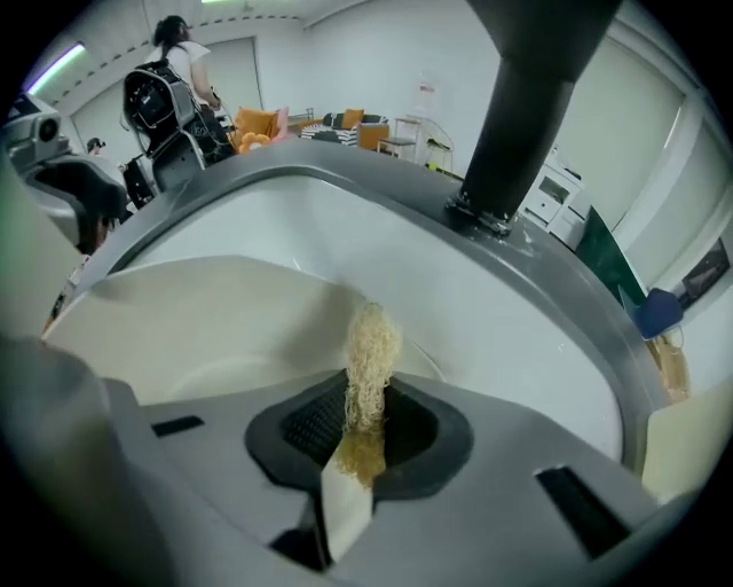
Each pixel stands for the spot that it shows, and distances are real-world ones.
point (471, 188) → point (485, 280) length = 6.9cm
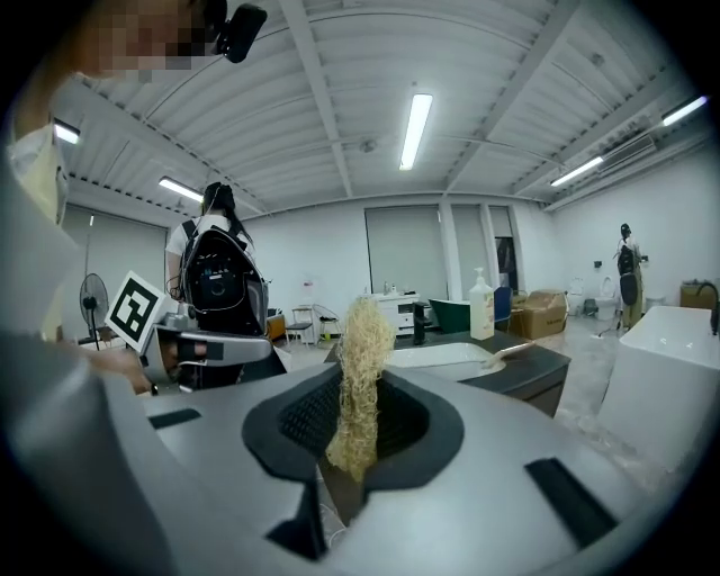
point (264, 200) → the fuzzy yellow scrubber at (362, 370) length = 408.9cm
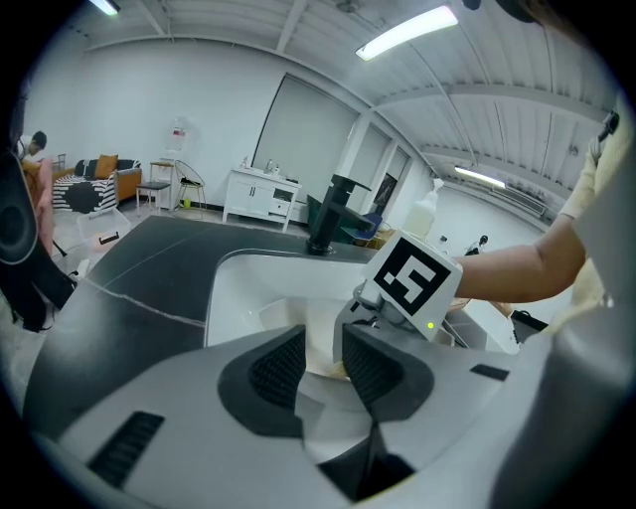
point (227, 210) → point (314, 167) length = 181.1cm
